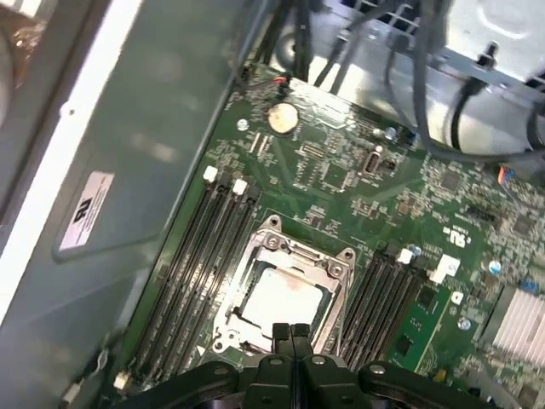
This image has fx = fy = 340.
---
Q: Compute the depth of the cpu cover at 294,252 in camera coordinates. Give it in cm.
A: Close to 22.5 cm.
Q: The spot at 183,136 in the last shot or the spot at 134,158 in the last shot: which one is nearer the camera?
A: That's the spot at 134,158 in the last shot.
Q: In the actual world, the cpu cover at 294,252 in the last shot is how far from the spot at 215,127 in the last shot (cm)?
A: Roughly 10.1 cm.
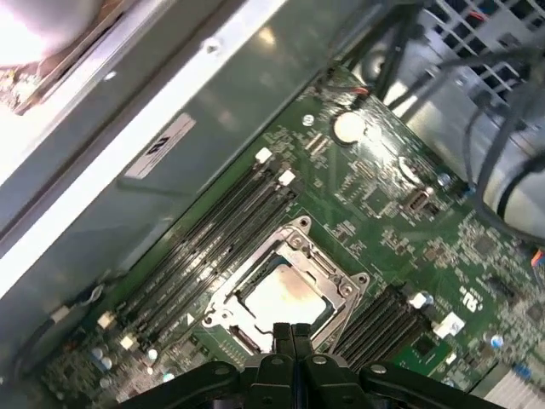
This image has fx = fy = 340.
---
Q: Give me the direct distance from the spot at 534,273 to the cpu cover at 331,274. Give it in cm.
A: Roughly 14.0 cm in a straight line.
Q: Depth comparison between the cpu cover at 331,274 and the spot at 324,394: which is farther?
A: Looks like the cpu cover at 331,274.
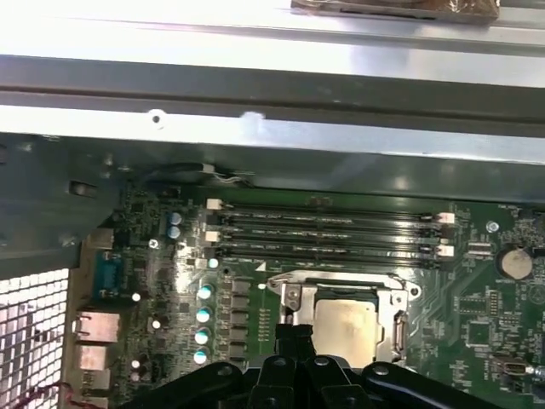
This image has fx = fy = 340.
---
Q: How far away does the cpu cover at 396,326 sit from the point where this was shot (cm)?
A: Depth: 21.8 cm.
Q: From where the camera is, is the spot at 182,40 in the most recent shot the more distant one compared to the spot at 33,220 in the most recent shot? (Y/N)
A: Y.
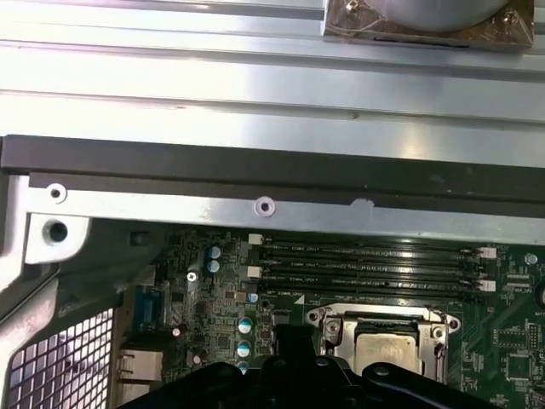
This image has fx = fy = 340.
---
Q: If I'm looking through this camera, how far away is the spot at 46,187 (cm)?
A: Depth: 8.0 cm.
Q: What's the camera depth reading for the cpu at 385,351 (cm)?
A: That's 21.4 cm.
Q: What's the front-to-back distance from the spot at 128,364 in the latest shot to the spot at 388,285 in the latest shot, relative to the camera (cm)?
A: It's 3.2 cm farther away.
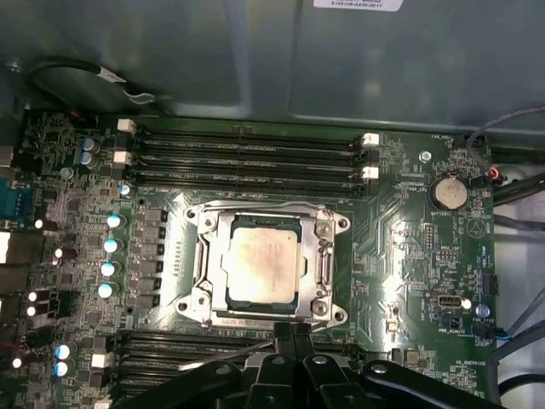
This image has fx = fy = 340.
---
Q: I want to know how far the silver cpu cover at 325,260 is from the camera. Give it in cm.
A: That's 20.0 cm.
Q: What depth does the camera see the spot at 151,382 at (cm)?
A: The spot at 151,382 sits about 19.3 cm away.
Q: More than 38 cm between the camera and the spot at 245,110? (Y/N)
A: N.
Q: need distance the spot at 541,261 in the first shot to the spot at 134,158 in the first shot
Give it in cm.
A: Best guess: 26.5 cm.
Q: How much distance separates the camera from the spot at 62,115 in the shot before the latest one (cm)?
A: Estimated at 25.6 cm.
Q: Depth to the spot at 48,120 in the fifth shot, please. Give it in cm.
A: Close to 21.8 cm.
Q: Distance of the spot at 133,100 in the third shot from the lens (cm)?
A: It's 8.1 cm away.
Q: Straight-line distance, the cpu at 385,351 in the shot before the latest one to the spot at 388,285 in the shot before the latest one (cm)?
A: I'd say 4.1 cm.
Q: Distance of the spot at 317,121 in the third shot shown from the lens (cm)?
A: Close to 8.0 cm.
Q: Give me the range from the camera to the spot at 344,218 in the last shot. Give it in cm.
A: Its depth is about 20.9 cm.
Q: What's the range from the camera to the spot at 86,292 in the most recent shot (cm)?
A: 20.3 cm from the camera.
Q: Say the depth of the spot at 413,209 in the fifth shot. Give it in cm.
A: Looks like 21.2 cm.
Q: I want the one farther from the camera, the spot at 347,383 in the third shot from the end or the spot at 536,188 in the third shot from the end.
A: The spot at 536,188 in the third shot from the end is the farther one.
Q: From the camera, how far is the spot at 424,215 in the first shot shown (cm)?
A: Close to 23.1 cm.
